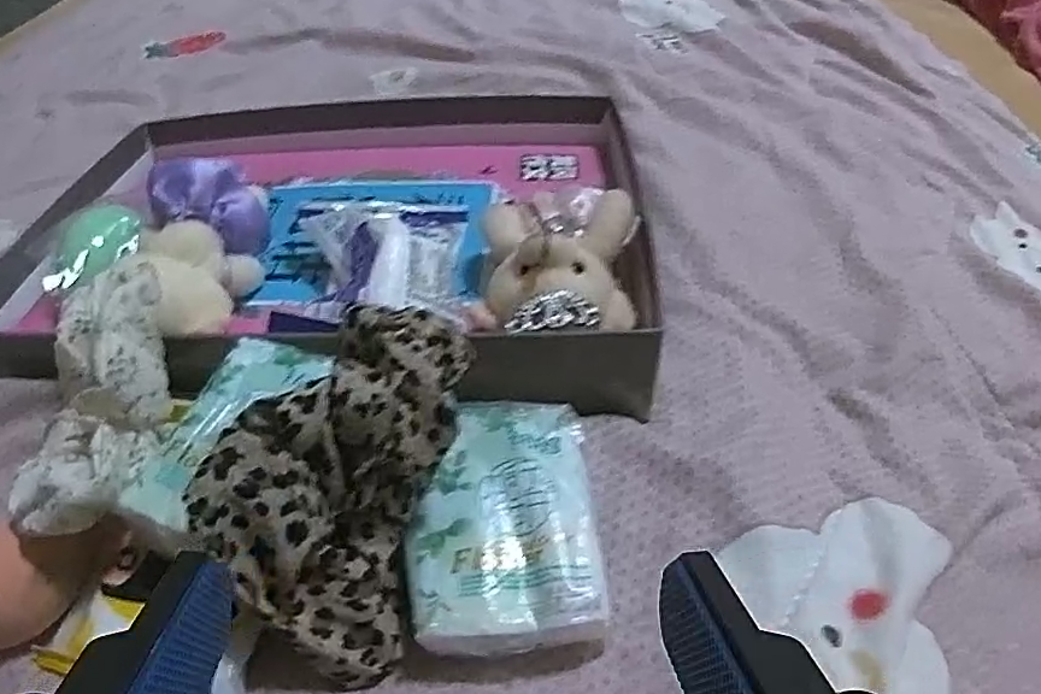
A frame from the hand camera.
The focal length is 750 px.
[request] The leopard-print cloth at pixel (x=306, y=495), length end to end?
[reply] 3.6 in or so.
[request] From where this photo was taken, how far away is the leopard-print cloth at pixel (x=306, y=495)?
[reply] That's 7.3 in.
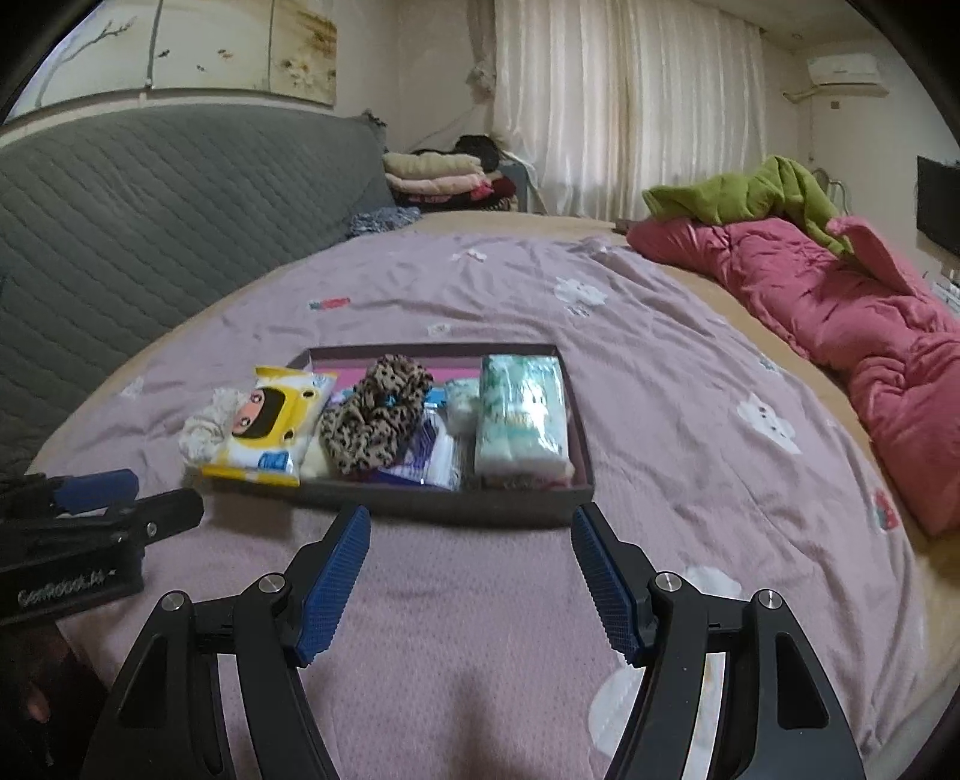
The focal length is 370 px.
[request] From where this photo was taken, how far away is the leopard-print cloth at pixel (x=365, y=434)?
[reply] That's 9.3 in.
